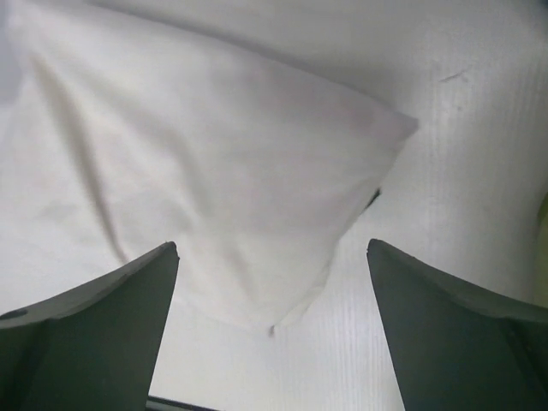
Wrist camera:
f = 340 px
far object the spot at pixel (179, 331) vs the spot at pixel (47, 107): the spot at pixel (179, 331)
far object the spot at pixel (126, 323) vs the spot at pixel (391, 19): the spot at pixel (391, 19)
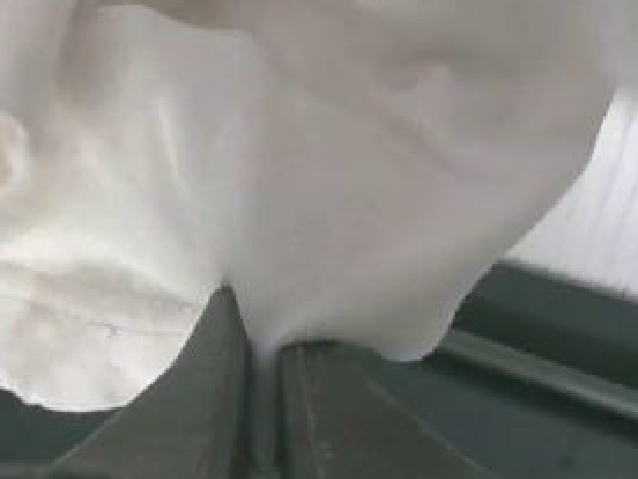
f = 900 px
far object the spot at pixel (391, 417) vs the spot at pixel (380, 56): the spot at pixel (380, 56)
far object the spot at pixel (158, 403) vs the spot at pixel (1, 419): the spot at pixel (1, 419)
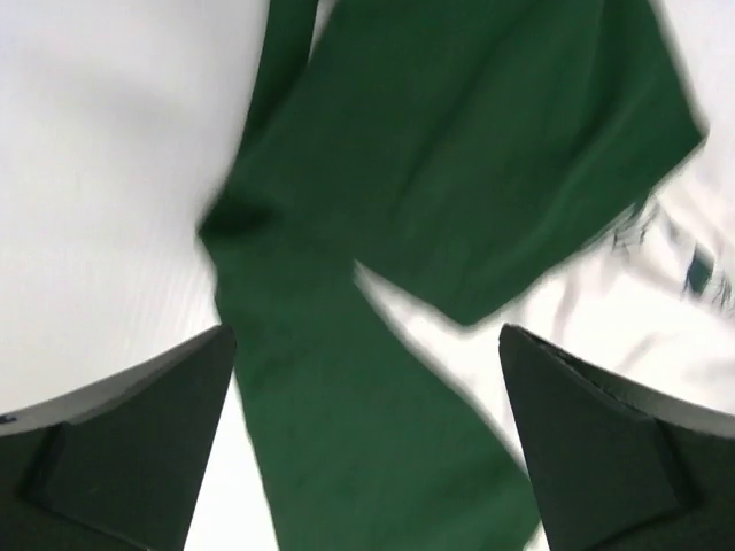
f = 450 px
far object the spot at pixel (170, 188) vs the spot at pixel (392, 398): the spot at pixel (392, 398)
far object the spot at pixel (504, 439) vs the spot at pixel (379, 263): the spot at pixel (504, 439)
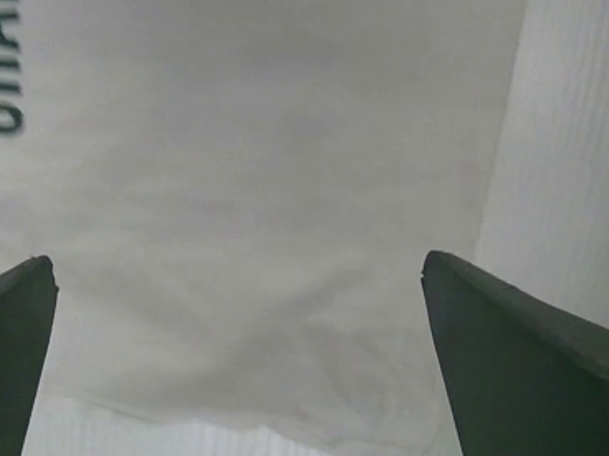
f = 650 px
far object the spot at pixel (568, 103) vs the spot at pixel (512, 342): the spot at pixel (568, 103)
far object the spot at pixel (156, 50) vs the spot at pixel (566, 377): the spot at pixel (156, 50)
